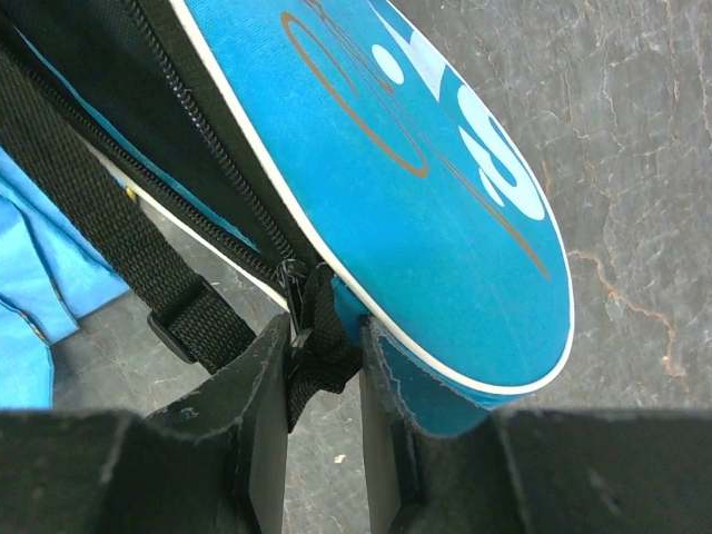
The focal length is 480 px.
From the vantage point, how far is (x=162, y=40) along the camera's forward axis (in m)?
0.113

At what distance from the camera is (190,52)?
115mm

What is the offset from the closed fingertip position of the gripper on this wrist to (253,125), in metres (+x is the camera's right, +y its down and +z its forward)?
(-0.016, -0.053, -0.029)

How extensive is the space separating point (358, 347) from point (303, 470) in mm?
286

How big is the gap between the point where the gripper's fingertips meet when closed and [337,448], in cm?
26.6

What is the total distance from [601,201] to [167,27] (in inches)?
14.48

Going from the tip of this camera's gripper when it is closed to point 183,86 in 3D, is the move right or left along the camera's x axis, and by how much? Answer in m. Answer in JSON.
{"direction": "left", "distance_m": 0.033}

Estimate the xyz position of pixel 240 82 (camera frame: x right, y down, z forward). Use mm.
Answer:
(-29, -47, 121)

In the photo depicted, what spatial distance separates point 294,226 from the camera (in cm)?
12.7

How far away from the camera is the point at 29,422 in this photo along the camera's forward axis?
0.033 m

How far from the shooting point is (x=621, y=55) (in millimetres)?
364

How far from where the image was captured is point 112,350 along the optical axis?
31.5 cm

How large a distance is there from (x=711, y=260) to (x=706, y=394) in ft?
0.449

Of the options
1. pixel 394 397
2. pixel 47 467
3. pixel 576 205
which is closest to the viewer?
pixel 47 467

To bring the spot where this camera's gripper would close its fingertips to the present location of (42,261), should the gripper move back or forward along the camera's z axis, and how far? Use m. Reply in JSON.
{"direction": "forward", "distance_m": 0.120}

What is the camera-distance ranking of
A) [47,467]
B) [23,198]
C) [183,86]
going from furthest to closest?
1. [23,198]
2. [183,86]
3. [47,467]

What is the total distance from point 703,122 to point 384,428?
44.3 cm

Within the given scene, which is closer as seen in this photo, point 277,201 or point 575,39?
point 277,201

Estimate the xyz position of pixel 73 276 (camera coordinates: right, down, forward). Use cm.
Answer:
(-16.8, 0.6, 27.7)

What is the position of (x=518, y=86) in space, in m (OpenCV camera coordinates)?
(0.116, -0.129, 0.348)

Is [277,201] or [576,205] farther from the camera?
[576,205]

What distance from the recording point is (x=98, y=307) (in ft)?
0.969

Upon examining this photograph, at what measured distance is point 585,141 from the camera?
0.374 m

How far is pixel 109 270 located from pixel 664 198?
42.6cm

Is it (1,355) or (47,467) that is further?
(1,355)

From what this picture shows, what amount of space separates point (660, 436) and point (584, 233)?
397mm

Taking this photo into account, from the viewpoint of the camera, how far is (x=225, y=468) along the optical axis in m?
0.055
